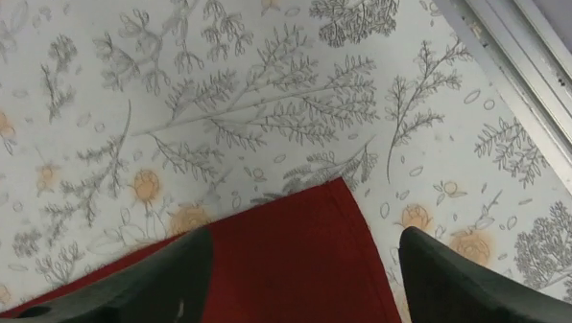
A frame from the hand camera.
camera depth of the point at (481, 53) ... 9.8 in
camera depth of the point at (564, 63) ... 9.6 in
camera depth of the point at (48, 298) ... 11.1 in
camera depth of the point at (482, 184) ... 9.8 in
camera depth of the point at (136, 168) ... 10.7 in
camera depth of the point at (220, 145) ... 10.5 in
